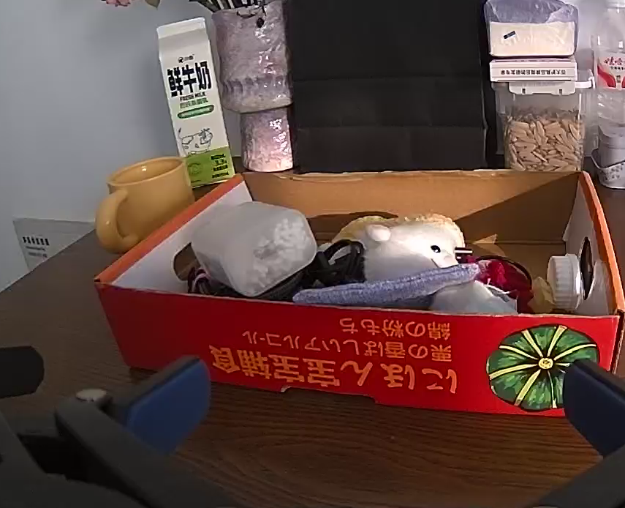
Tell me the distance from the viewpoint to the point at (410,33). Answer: Estimated at 0.606 meters.
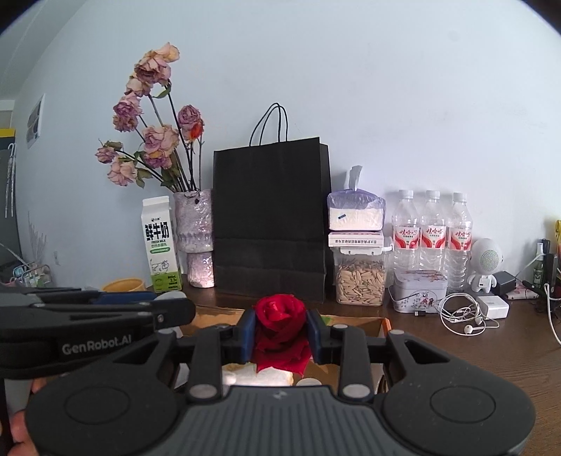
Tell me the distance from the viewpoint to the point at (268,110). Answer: Estimated at 0.525 meters.
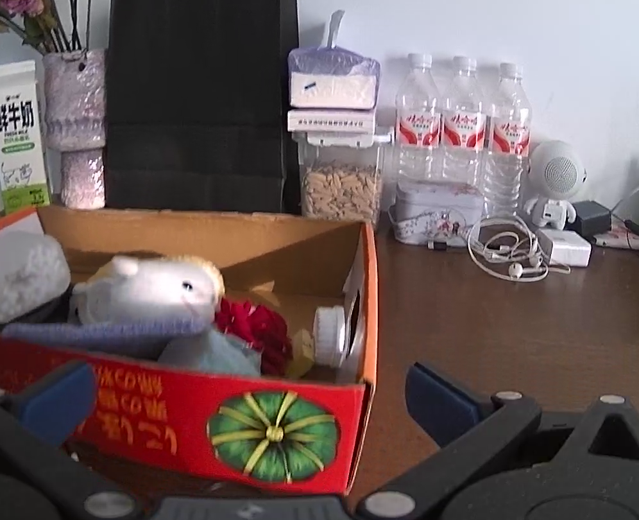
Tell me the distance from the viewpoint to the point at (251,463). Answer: Estimated at 0.208 meters.
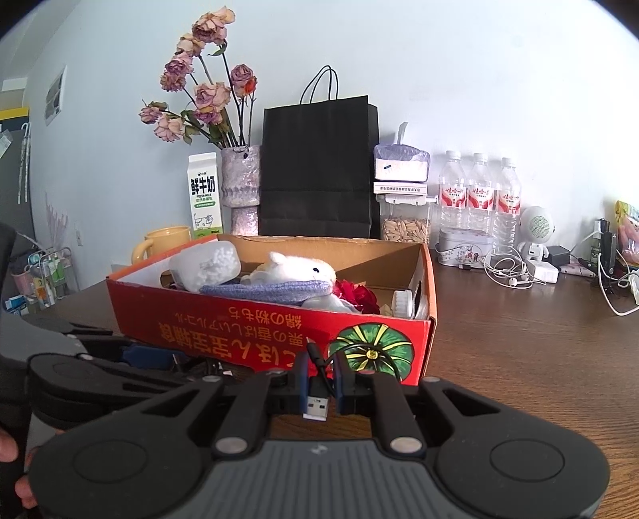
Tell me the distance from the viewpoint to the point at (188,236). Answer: Estimated at 0.514 meters.
